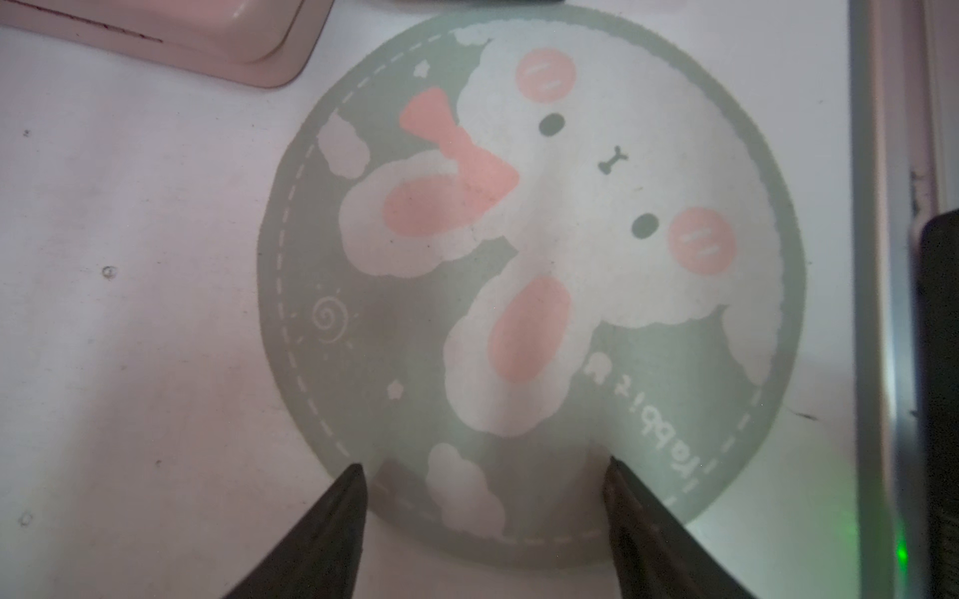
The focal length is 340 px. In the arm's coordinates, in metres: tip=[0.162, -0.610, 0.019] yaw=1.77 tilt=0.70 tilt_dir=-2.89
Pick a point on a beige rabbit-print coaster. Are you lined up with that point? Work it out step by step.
Beige rabbit-print coaster: at (534, 273)
Where the gripper would land, going straight down: (482, 480)
Error right in the picture ≈ 0.018 m
Error up in the picture ≈ 0.058 m
Picture right, in the arm's axes = (cos(yaw), sin(yaw)) = (cos(1.77), sin(1.77)) = (-0.198, 0.980)
Picture up, in the arm's axes = (-sin(yaw), cos(yaw)) = (-0.980, -0.198)
Move = error right × picture right + error up × picture up = 0.018 × (-0.198, 0.980) + 0.058 × (-0.980, -0.198) = (-0.060, 0.006) m
Target = tip + move = (0.162, -0.610) + (-0.060, 0.006) = (0.102, -0.604) m
Length of the move = √((-0.060)² + 0.006²) = 0.060 m
Lined up (within 0.02 m)? 0.060 ≥ 0.02, so no
